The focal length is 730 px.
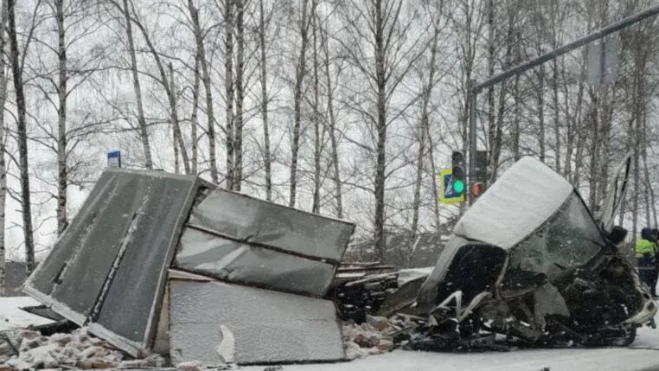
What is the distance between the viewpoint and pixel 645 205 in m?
35.7

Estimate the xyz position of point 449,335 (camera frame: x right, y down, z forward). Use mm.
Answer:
(1471, 1849, 8913)

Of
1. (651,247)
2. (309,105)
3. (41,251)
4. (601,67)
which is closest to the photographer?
(601,67)

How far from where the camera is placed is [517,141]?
90.0ft

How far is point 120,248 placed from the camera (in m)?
8.39

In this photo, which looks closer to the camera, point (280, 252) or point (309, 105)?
point (280, 252)

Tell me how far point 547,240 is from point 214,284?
13.3 feet

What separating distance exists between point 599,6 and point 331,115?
12.0 meters

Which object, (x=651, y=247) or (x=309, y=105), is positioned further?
(x=309, y=105)

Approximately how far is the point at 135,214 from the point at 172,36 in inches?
520

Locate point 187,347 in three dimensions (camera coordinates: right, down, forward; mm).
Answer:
(-1444, 1643, 7436)

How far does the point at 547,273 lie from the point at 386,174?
15.0 meters

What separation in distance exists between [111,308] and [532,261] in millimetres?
4915

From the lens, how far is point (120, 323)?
788 cm

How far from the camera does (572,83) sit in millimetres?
29085

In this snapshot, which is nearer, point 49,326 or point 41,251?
point 49,326

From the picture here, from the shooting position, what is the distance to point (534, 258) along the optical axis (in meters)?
8.75

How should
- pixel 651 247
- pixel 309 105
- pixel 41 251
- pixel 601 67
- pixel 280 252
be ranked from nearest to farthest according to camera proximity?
pixel 280 252
pixel 601 67
pixel 651 247
pixel 41 251
pixel 309 105

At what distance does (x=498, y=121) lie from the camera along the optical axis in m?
26.1

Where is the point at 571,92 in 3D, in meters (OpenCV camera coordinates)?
(10.08, -3.86, 30.23)

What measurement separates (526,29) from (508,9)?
4.48 feet

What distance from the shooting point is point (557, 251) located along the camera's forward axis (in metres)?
8.96

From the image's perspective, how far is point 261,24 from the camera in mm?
23264
